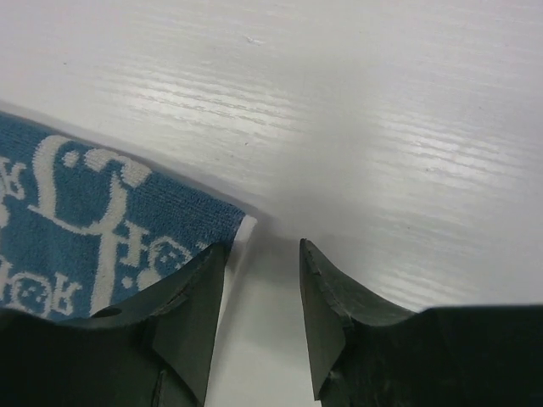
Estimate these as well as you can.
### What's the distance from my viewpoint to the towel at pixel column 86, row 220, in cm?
Around 16.9 centimetres.

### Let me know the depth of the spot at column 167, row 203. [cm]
Its depth is about 15.8 centimetres.

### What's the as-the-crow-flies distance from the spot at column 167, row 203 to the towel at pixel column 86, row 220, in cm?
I'd say 4.7 centimetres.

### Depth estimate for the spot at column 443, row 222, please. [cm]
The depth is 14.8 centimetres.

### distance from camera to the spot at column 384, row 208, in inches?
About 6.0 inches from the camera.

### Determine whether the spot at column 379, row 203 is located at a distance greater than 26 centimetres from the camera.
nope

